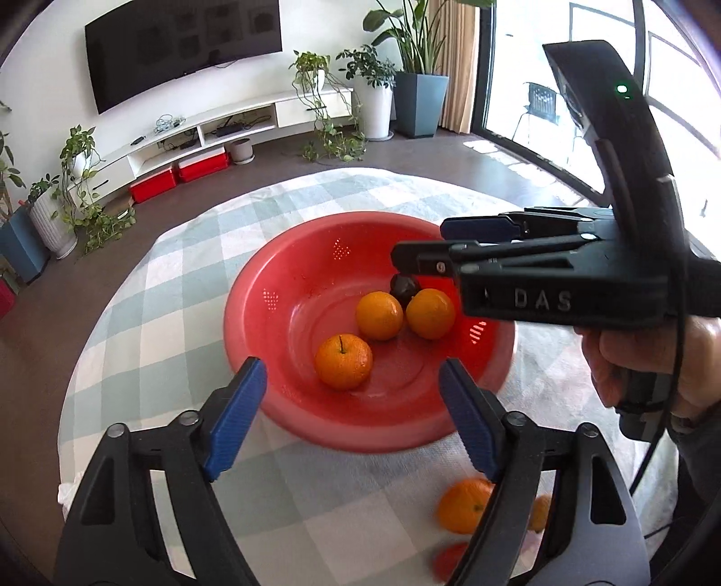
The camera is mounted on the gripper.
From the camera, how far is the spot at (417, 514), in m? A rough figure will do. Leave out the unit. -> 0.13
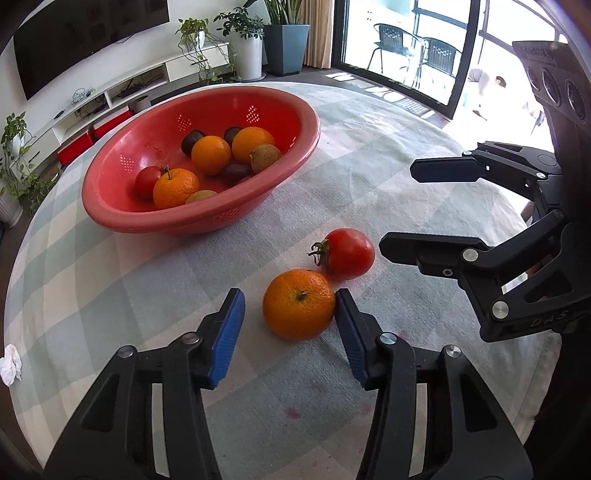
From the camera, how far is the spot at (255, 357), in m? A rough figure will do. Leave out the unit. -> 0.12
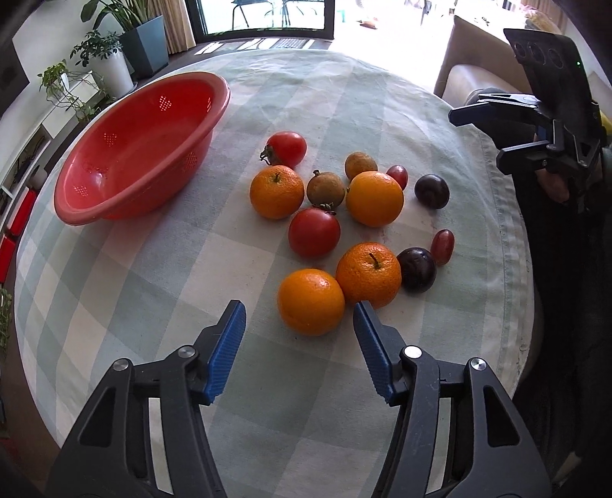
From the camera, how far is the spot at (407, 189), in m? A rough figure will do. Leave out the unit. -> 0.18
